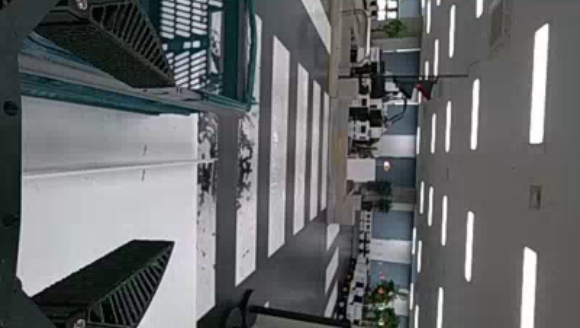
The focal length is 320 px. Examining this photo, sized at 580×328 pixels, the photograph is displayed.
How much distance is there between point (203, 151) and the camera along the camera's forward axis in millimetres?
1979

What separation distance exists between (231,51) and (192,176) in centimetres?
25.0

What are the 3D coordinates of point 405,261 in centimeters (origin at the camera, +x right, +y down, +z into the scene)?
(495.8, 422.9, 1359.9)

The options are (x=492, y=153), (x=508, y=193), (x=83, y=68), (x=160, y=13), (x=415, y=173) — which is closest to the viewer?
(x=83, y=68)

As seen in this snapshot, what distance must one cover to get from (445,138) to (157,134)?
29.124 feet

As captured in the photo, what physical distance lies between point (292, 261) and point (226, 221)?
2.045m

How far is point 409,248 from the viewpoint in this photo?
13594 mm

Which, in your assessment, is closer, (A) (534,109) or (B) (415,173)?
(A) (534,109)

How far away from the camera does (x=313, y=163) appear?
201.48 inches

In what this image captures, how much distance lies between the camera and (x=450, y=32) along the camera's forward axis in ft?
26.320

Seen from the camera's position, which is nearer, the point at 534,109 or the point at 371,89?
the point at 534,109

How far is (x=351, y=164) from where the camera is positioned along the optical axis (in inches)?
338.30

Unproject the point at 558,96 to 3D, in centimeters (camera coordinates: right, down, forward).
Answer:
(259.1, -65.1, 305.3)

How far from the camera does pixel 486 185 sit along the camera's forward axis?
5.018m

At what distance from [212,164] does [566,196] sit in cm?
314.4

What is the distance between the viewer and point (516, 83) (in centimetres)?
404.2

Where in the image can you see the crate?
[248, 57]

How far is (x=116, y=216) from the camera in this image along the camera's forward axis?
411mm
